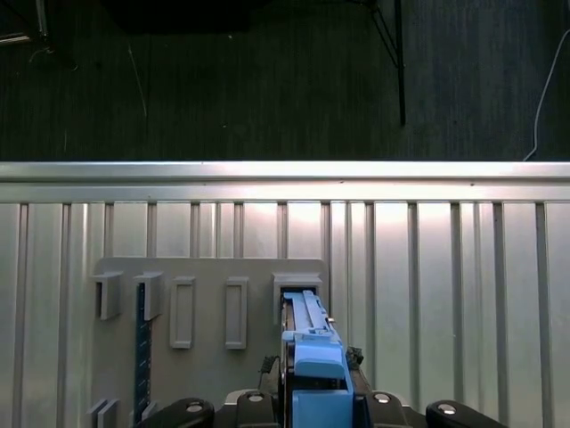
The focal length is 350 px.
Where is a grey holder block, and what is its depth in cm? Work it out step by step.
Pixel: (236, 285)
Endpoints: (235, 349), (237, 277)
Span in the image = sqrt((237 - 235)^2 + (349 - 277)^2) = 72 px
Actual span: about 6.0 cm
Distance from the camera = focal length * actual span / span in the image = 350 * 6.0 / 72 = 29.2 cm
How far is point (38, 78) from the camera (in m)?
1.147
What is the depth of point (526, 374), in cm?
31.5
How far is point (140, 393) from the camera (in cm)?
28.7
